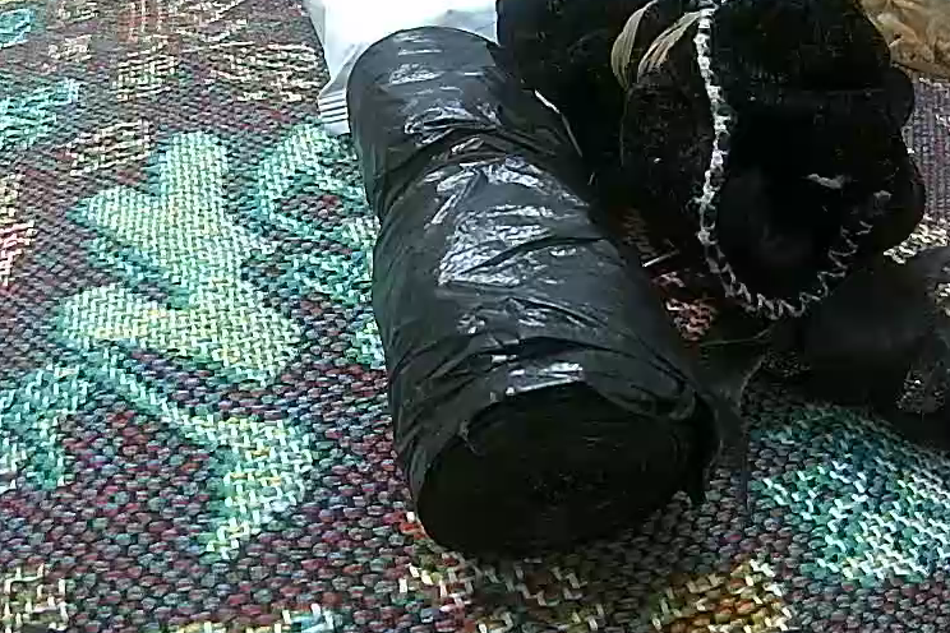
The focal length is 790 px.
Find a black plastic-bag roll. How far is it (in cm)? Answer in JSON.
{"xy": [548, 410], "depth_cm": 9.3}
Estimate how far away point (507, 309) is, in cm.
9.9
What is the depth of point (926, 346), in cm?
11.8
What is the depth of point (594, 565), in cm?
12.2
